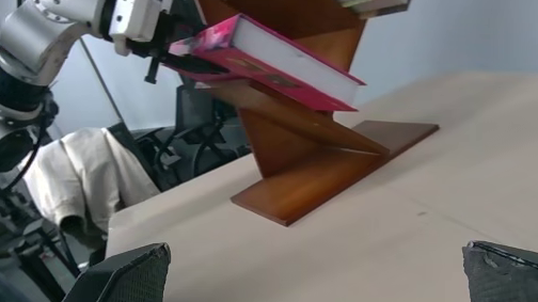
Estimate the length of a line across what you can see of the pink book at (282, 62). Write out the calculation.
Actual size ≈ 19.5 cm
Edge pixels: (188, 39), (363, 83)
Apparent size = √((363 - 188)² + (83 - 39)²) = 180 px
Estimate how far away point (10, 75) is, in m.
0.450
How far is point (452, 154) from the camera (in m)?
0.535
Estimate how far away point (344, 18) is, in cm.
52.2
